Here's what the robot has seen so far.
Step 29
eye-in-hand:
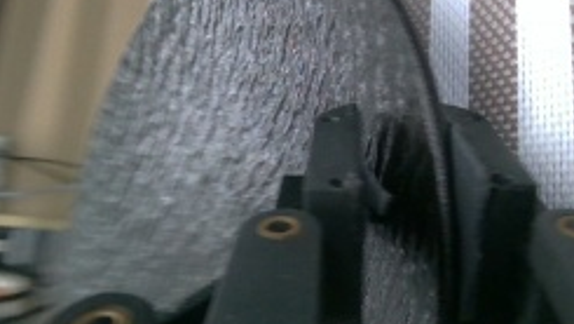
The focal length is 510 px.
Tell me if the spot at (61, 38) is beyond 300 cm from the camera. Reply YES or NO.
NO
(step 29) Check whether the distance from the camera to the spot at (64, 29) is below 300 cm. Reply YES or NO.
YES
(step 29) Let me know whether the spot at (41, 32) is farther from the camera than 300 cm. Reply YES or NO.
NO
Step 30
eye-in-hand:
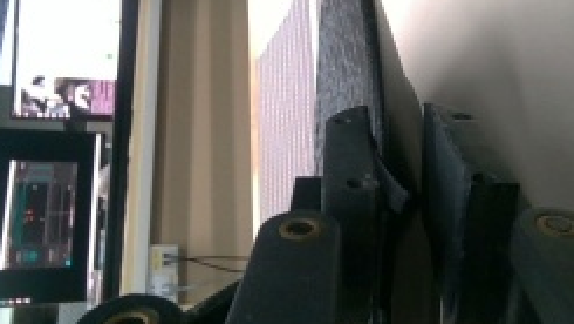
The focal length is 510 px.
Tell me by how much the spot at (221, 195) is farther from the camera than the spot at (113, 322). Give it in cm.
163
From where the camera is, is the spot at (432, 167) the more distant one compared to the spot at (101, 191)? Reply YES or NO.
NO
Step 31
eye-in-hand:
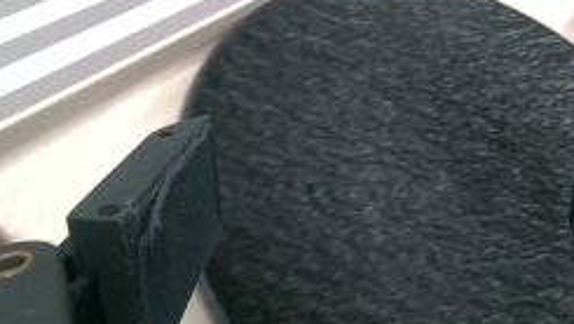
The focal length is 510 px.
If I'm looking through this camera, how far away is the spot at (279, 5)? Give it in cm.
21
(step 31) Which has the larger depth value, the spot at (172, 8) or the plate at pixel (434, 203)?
spot at (172, 8)
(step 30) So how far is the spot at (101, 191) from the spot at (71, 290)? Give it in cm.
38
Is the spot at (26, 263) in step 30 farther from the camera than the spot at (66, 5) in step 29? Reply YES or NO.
YES
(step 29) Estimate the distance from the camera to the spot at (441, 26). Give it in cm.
12
